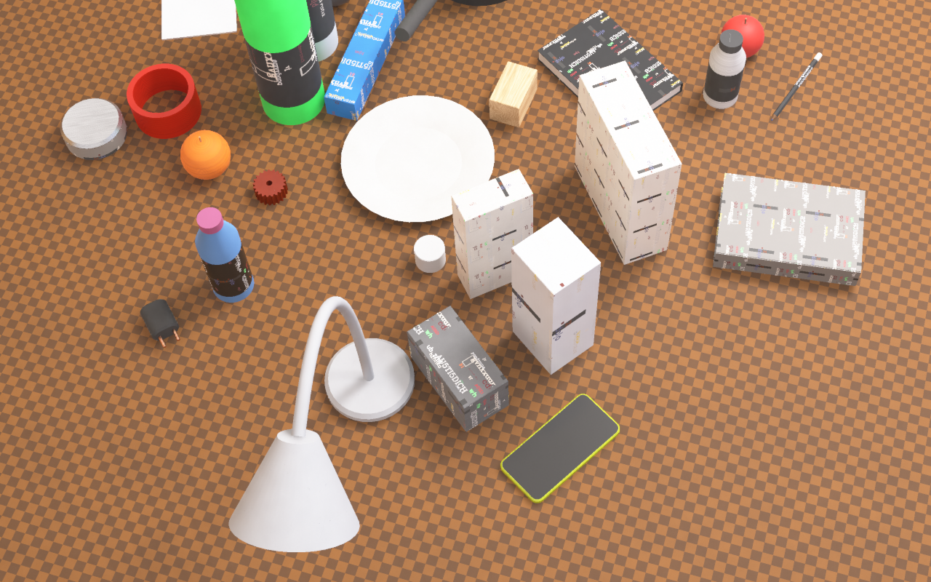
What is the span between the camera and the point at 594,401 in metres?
1.695

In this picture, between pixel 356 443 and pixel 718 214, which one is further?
pixel 718 214

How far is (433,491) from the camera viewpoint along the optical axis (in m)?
1.653

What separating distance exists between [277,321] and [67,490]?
32.7 cm

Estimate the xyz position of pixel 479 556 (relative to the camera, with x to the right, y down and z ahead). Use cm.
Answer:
(1.6, 30.5, 161.2)

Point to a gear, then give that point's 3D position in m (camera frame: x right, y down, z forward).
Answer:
(270,187), at (-0.258, -0.137, 1.851)

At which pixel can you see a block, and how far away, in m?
(513, 94), 1.883 m

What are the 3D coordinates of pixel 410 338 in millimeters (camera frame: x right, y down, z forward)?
(-66, 57, 1686)

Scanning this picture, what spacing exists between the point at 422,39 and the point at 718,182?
0.471 meters

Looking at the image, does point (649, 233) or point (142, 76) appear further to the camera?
point (142, 76)

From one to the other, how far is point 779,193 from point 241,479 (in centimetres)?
76.8

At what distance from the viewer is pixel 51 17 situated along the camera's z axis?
80.23 inches

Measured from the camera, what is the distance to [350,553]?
162.0 cm

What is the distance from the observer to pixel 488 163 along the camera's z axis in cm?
186.2

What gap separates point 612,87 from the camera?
1.693 m

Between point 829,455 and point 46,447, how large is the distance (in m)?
0.941

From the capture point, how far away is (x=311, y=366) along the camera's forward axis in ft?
4.398

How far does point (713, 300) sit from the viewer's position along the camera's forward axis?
1766 mm
